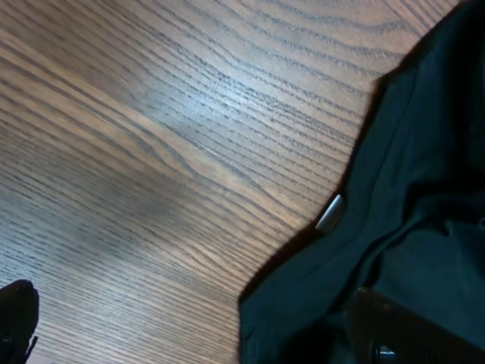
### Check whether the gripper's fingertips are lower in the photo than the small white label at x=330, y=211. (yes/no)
Yes.

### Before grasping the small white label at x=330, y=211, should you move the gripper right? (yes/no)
Yes.

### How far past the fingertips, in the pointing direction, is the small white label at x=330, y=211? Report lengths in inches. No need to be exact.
4 inches.

